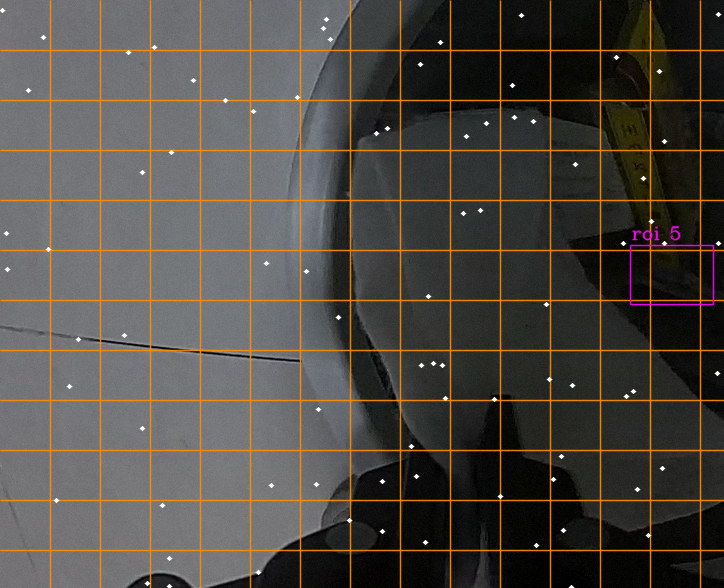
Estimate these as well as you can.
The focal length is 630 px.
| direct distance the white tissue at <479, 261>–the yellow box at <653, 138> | 6.3 inches |
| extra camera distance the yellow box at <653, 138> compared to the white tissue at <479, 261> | 4.4 inches |
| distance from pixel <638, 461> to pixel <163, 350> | 16.0 inches |
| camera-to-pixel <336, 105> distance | 6.0 inches |
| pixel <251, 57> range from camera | 15.4 inches |
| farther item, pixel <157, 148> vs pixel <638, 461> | Pixel <157, 148> |
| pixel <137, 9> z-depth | 15.5 inches |
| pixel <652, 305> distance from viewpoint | 12.2 inches |
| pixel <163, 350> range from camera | 18.4 inches |
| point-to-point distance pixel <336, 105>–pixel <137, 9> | 12.8 inches |
